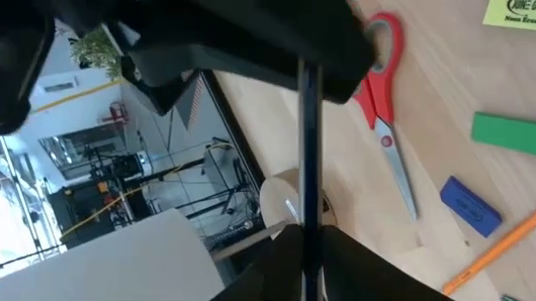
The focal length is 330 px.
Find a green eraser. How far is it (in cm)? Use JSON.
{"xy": [524, 135], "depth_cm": 20.3}
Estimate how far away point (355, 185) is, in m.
0.367
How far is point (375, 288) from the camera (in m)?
0.065
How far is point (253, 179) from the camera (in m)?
0.564
